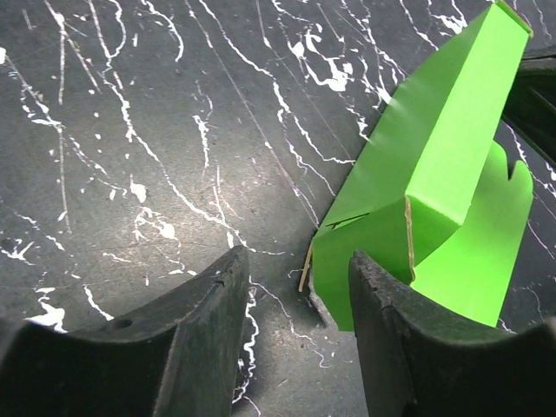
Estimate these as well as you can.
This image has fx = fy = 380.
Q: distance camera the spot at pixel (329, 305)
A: Approximately 18.0 cm.
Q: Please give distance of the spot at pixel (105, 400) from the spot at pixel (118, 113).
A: Approximately 15.6 cm.
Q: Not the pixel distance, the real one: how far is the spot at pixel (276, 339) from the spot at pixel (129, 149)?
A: Approximately 11.4 cm.
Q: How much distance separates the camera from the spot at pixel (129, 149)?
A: Approximately 17.9 cm.
